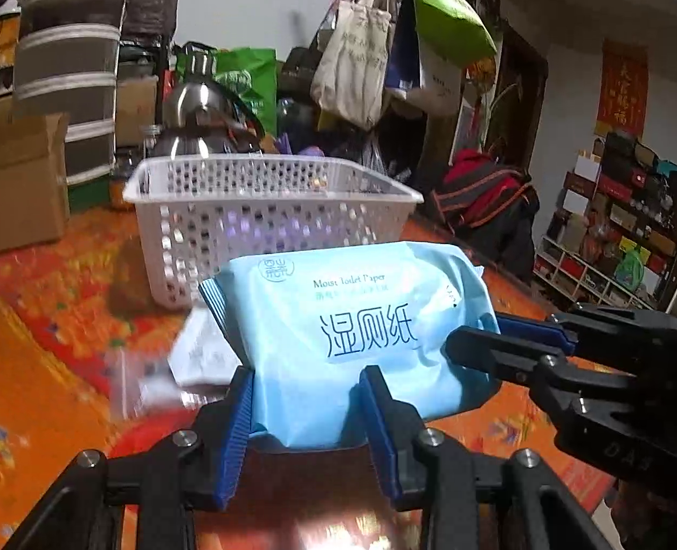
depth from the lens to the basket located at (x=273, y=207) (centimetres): 27.7
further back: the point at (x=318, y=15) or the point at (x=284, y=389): point at (x=318, y=15)
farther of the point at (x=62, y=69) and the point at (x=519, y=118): point at (x=519, y=118)
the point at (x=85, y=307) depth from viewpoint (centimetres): 27.4
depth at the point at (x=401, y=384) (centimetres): 12.9
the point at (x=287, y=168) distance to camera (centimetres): 47.0
